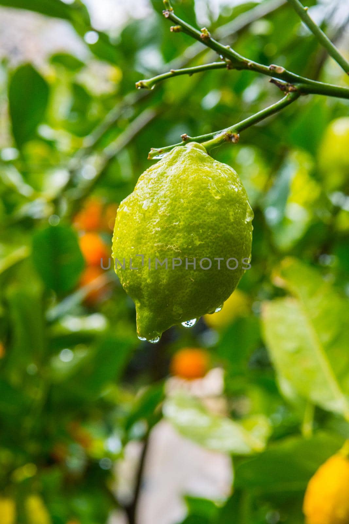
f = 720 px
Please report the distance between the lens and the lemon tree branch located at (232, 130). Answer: ~0.323 meters.
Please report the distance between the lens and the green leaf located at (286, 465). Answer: ~0.513 meters.
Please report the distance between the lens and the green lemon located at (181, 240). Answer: ~0.330 meters.
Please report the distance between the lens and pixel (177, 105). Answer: ~0.702 meters.
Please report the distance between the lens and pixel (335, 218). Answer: ~0.652 meters.
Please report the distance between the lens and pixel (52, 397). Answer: ~0.646 meters.
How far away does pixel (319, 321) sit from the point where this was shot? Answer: ~0.565 meters.
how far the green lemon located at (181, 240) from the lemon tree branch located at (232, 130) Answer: ~0.055 meters.
